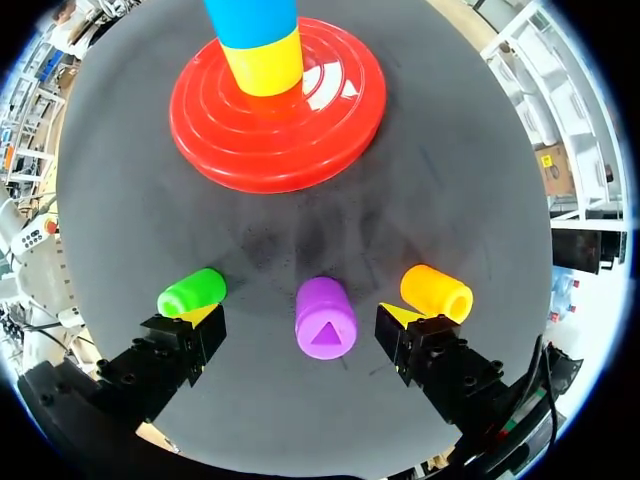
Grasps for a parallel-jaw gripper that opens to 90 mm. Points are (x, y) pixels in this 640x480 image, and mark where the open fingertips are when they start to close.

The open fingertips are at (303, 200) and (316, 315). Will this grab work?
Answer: No

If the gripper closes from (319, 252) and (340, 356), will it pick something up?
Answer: Yes

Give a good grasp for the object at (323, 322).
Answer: [[281, 315], [366, 303]]

